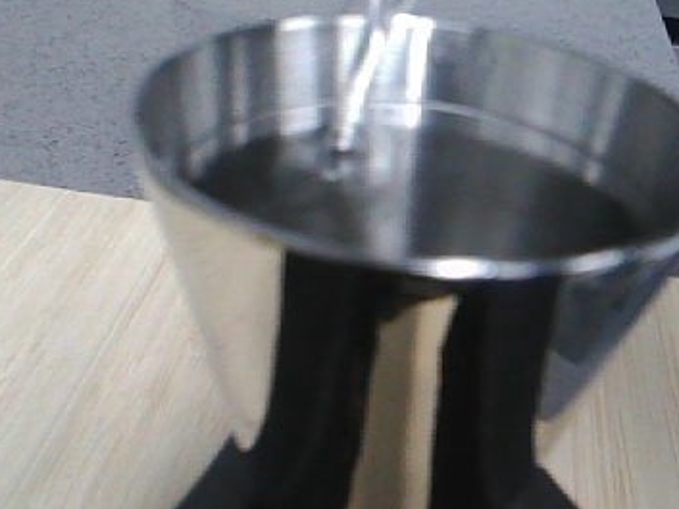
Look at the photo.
Of the steel jigger located at (x=426, y=181) and the point at (x=314, y=304), which has the smaller depth? point at (x=314, y=304)
The point at (x=10, y=327) is how far from the camera (mm)? Digits only. 280
What distance is the point at (x=45, y=492) from the camera at (mm)? Digits only. 233
Tell me if the point at (x=177, y=417) is farther away than the point at (x=10, y=221). True or false? false
